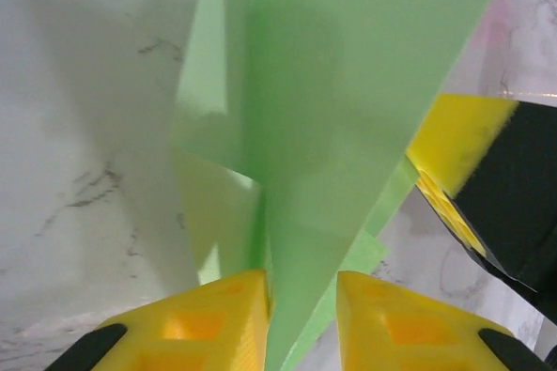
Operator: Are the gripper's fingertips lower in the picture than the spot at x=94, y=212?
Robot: Yes.
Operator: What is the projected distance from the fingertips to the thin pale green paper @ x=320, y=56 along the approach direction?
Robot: 0.025m.
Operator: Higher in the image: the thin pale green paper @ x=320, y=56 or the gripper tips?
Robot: The thin pale green paper @ x=320, y=56.
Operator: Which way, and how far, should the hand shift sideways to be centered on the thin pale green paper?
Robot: Right by 0.004m.
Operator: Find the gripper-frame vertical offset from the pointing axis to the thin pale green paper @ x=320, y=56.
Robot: Up by 0.053m.
